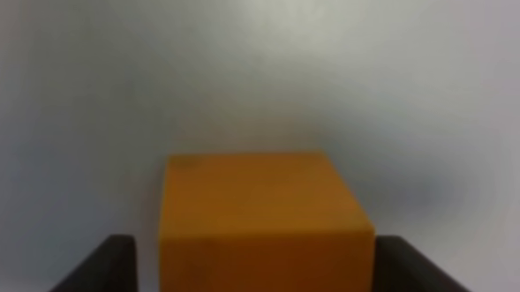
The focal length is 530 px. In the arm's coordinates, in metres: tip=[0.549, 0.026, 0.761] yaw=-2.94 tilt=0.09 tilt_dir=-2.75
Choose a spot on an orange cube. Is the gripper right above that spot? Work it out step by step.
Orange cube: at (267, 237)
Where the gripper would land: (257, 254)
Offset right in the picture ≈ 0.001 m
Offset up in the picture ≈ 0.013 m
Picture right, in the arm's axes = (cos(yaw), sin(yaw)) = (cos(-2.94), sin(-2.94)) = (-0.980, -0.200)
Picture up, in the arm's axes = (-sin(yaw), cos(yaw)) = (0.200, -0.980)
Move = offset right · picture right + offset up · picture up = 0.001 · (-0.980, -0.200) + 0.013 · (0.200, -0.980) = (0.002, -0.013) m
Target = tip + move = (0.549, 0.026) + (0.002, -0.013) = (0.551, 0.013) m
Length of the move = √(0.002² + (-0.013)²) = 0.013 m
Lined up (within 0.02 m)? 0.013 < 0.02, so yes
